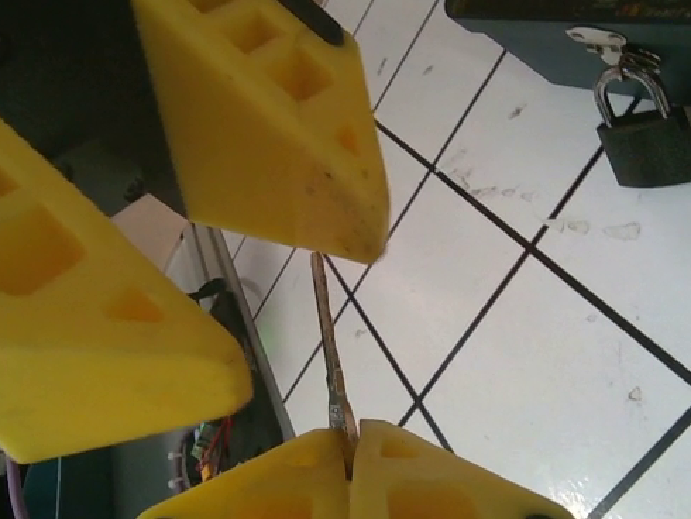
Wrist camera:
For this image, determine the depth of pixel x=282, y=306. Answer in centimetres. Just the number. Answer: 45.1
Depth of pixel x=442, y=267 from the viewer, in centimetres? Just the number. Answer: 31.3
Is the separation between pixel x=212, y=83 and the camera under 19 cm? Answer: yes
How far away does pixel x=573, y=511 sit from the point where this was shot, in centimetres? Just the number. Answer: 21.5
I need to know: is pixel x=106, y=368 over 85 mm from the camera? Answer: no
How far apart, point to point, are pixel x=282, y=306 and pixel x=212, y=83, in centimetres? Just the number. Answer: 37.1
